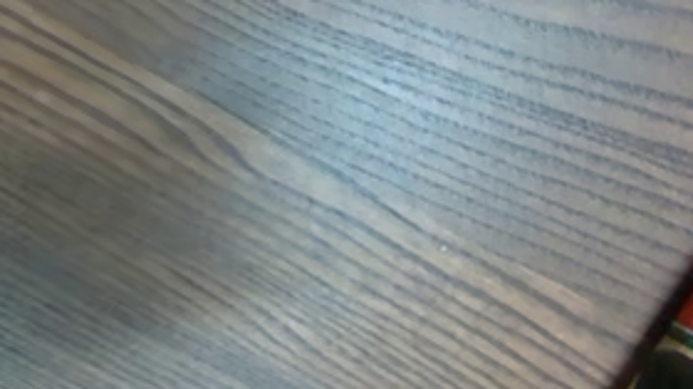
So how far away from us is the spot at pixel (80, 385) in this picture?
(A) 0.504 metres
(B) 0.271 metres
(B) 0.271 metres
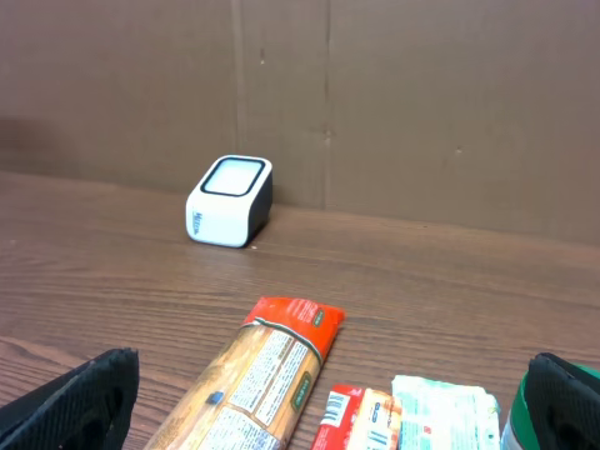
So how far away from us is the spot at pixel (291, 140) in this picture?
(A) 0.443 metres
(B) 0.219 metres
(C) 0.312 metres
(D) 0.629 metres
(D) 0.629 metres
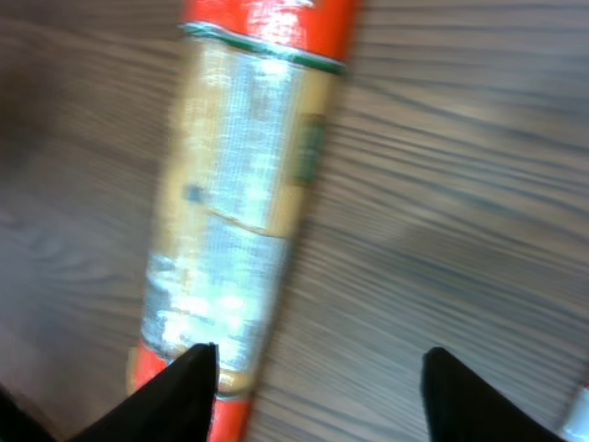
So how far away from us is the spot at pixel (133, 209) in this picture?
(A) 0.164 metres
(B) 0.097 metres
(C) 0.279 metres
(C) 0.279 metres
